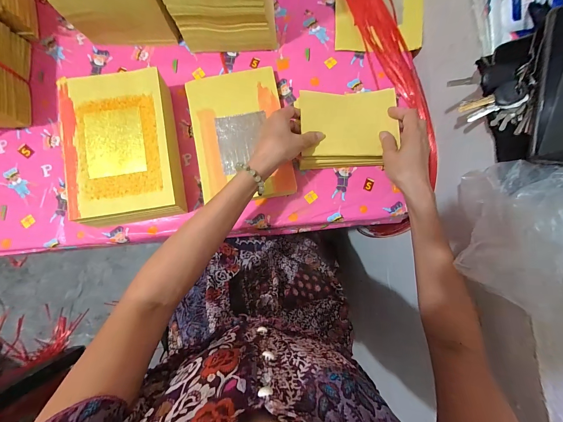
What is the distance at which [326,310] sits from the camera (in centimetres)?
47.4

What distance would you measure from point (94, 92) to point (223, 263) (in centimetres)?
41.4

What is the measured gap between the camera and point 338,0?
49.0 centimetres

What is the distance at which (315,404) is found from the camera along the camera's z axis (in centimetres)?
21.4

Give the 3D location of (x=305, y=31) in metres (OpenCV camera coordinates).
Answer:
(0.046, -0.345, 0.484)

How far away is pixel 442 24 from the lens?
1.372 feet

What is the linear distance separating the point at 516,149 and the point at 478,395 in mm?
293

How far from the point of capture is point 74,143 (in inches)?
15.57

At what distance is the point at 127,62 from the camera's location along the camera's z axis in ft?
1.561

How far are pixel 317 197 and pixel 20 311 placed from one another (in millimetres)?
1486

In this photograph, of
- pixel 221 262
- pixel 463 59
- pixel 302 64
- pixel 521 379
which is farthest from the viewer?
pixel 221 262

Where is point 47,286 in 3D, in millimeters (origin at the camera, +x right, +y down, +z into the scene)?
(-1068, 346, 1151)

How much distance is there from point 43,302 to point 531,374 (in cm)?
164.1

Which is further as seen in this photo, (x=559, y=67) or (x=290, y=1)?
(x=290, y=1)

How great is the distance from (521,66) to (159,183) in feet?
1.680

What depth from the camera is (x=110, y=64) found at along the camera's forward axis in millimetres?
476

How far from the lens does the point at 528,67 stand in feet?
1.005

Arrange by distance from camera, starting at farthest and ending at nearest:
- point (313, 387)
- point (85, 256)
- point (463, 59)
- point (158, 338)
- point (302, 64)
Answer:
point (85, 256) > point (302, 64) > point (463, 59) > point (158, 338) > point (313, 387)

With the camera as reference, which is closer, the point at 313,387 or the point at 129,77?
the point at 313,387

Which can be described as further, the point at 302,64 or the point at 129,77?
the point at 302,64

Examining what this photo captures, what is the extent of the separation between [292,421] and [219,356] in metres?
0.087

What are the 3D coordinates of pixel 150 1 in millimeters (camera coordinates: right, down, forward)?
(-207, -332, 399)

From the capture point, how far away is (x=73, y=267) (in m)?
1.160
